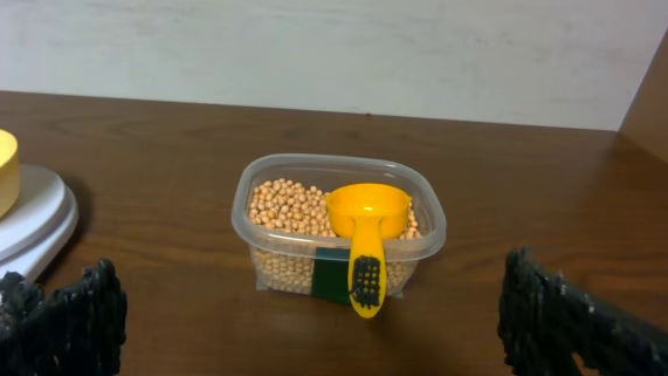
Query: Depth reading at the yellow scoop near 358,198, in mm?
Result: 323 mm
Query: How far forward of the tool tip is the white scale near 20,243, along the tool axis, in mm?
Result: 163 mm
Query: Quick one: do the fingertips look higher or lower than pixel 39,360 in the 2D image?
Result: higher
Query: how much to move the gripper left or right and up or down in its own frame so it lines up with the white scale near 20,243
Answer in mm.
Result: 218 mm left; 104 mm down
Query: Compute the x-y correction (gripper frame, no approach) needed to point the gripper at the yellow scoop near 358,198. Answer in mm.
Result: 45 mm right; 90 mm down
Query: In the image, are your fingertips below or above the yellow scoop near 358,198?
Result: below
